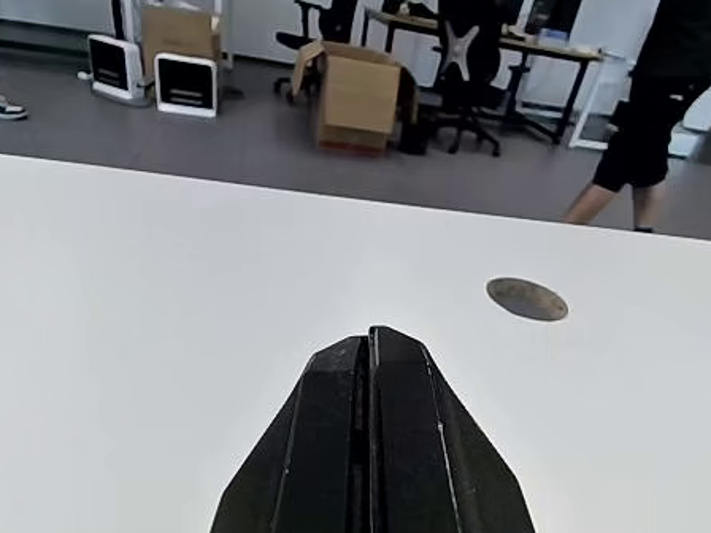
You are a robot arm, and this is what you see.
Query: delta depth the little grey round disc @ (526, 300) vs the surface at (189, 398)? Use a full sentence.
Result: The camera's distance to the little grey round disc @ (526, 300) is greater than its distance to the surface at (189, 398) by 0.133 m.
